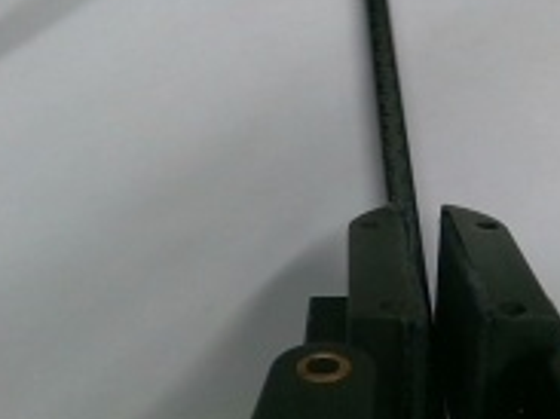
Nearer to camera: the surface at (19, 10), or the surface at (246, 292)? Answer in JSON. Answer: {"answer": "surface at (246, 292)"}
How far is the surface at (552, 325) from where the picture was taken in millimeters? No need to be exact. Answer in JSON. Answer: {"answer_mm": 72}
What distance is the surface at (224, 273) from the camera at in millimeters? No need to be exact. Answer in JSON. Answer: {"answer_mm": 121}
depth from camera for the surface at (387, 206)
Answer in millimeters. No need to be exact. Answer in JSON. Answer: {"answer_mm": 119}
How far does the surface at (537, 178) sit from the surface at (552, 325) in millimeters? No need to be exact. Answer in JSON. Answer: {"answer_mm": 59}
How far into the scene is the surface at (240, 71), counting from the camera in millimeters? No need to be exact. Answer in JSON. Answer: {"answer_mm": 138}
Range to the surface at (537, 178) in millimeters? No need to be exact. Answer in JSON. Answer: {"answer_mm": 124}
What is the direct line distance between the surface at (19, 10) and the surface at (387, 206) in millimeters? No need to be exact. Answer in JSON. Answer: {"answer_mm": 89}
